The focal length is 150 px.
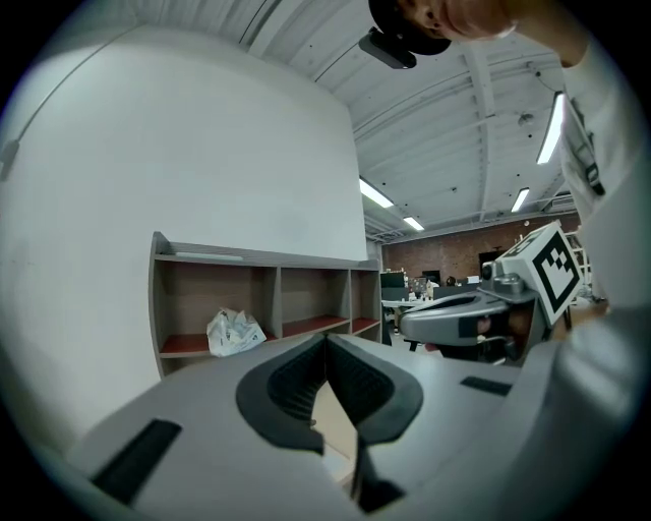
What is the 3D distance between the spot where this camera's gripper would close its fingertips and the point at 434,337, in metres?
0.096

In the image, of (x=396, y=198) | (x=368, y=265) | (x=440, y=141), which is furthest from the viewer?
(x=396, y=198)

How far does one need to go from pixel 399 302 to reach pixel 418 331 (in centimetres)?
273.9

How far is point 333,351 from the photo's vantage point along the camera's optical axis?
95 millimetres

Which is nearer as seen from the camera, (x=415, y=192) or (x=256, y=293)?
(x=256, y=293)

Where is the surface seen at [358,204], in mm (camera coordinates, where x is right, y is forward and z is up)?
(223, 982, 372)

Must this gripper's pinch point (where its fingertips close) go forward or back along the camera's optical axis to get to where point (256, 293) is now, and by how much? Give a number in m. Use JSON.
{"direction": "forward", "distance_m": 0.384}

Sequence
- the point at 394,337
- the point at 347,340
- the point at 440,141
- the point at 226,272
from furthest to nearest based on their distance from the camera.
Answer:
the point at 394,337, the point at 440,141, the point at 226,272, the point at 347,340

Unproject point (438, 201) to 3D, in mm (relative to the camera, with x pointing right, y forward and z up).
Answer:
(2656, 2987, 1345)

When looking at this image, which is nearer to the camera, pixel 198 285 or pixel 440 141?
pixel 198 285

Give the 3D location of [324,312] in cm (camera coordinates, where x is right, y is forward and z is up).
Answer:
(-0.2, 68.0, -24.6)

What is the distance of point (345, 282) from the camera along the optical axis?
62.9cm

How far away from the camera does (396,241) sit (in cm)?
508.9

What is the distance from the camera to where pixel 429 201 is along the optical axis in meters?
3.034

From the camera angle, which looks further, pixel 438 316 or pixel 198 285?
pixel 198 285

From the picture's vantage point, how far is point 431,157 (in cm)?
175.5

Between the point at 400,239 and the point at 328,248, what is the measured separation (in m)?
4.826

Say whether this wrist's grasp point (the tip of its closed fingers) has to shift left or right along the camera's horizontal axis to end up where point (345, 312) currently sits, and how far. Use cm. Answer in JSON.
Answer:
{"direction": "right", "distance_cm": 7.5}

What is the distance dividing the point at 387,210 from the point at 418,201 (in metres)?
0.765

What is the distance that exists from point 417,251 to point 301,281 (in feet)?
17.074

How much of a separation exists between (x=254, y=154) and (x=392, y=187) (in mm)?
2809

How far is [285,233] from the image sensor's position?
0.600m

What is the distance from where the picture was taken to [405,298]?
2.469 meters

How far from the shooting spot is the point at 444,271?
410.1 cm

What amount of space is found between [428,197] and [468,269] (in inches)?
103.43

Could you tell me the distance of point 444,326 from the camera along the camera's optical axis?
0.111 m

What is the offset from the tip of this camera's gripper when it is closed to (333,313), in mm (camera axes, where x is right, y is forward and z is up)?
(27, 557, -193)
